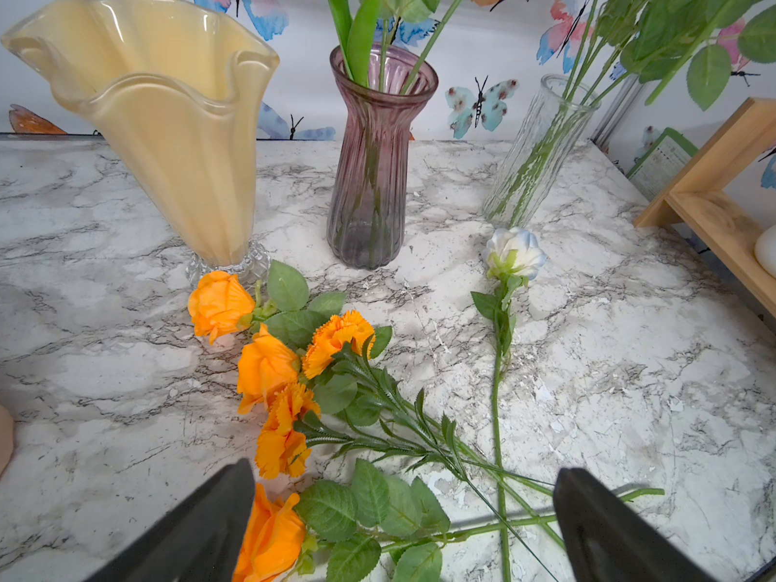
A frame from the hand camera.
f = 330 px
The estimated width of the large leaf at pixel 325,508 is 5 cm.
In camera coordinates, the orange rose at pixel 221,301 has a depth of 32 cm.
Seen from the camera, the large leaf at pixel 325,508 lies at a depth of 26 cm.
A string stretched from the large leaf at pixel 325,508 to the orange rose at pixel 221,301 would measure 20 cm.
